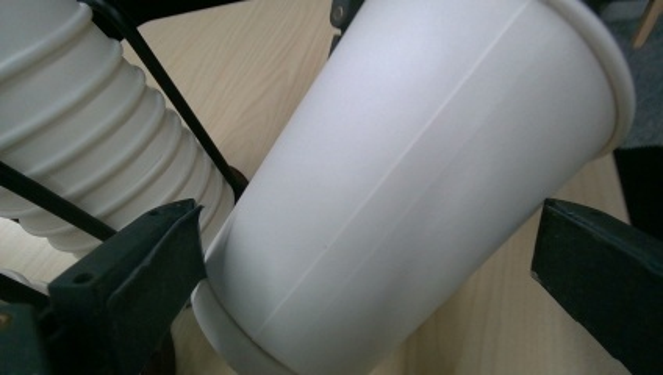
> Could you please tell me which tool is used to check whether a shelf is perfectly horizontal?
A spirit level
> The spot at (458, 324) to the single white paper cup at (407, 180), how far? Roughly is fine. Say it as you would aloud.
four inches
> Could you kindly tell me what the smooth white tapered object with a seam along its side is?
It is a white paper cup.
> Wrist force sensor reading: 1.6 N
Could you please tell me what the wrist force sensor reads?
1.6 N
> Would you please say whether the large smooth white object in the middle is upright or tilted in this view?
Tilted
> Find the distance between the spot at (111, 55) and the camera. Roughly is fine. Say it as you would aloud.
six inches
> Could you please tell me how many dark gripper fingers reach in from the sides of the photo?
There are two dark gripper fingers.
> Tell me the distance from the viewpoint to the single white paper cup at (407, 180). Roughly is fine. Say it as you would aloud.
three inches
